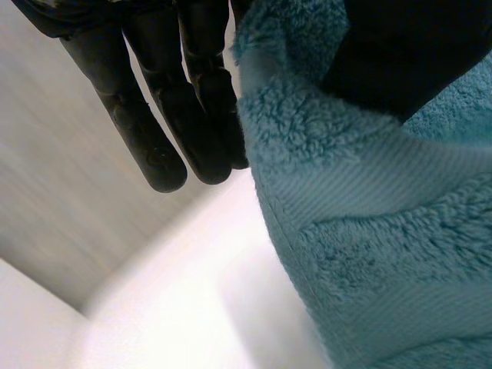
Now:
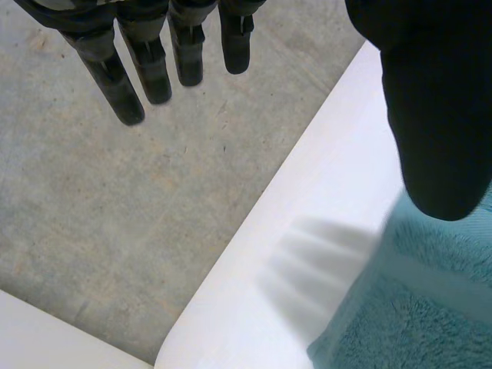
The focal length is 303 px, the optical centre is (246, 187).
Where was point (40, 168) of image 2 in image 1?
[23, 141]
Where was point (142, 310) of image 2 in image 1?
[90, 274]
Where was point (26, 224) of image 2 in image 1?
[2, 185]
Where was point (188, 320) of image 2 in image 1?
[127, 290]
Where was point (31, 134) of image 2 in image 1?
[20, 110]
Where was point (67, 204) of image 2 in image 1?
[41, 175]
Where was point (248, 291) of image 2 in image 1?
[177, 281]
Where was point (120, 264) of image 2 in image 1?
[78, 233]
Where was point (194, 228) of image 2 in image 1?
[149, 216]
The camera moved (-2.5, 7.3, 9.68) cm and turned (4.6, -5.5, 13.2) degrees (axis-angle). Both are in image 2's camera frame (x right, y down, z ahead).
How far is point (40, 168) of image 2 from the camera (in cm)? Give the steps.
In image 1: (23, 141)
Lens distortion: small
With the camera's turn undone = (23, 141) rotated by (-4.6, 5.5, -13.2) degrees = (64, 213)
Parallax in y = 213 − 168 = 45 px
Pixels from centre = 213 − 187 = 26 px
Depth = (focal length × move down − pixels from centre × move ahead) / parallax = (303 × 7.3 − 26 × 9.68) / 45 = (2211.9 − 251.68) / 45 = 1960.22 / 45 = 43.6 cm
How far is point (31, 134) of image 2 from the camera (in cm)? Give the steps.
In image 1: (20, 110)
Lens distortion: small
With the camera's turn undone = (20, 110) rotated by (-4.6, 5.5, -13.2) degrees = (56, 185)
Parallax in y = 185 − 134 = 51 px
Pixels from centre = 185 − 187 = -2 px
Depth = (focal length × move down − pixels from centre × move ahead) / parallax = (303 × 7.3 − (-2) × 9.68) / 51 = (2211.9 − (-19.36)) / 51 = 2231.26 / 51 = 43.8 cm
